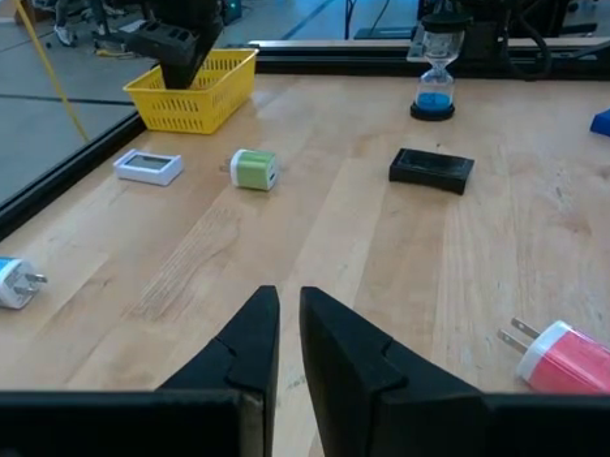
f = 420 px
Up or down from the gripper's aim in the wrist cam: how far to the hourglass in meters?
Answer:
I'd say 0.052 m up.
What lateral correction lines the TCP up with the pink plug adapter at column 574, row 357 in meters?
Answer:
Around 0.137 m to the right.
With respect to the gripper, is the hourglass located on the left or on the right?
Answer:
My answer: right.
Do we move right or left to line up with the blue plug adapter at column 1, row 281?
Answer:
Left, no doubt.
In a straight line, how far is the black block from the fingertips in meters?
Answer:
I'd put it at 0.284 m.
Vertical offset of the pink plug adapter at column 574, row 357 w.r.t. gripper axis, gripper frame. Use meters.
Answer:
0.064 m down in the tool frame.
how far forward along the tool axis is the blue plug adapter at column 1, row 281 relative to the finger tips
Use meters.
Answer:
Around 0.152 m to go.
The hourglass: how far in front of the fingers, along the direction the hand points in meters?
Answer:
0.375 m along the approach axis.
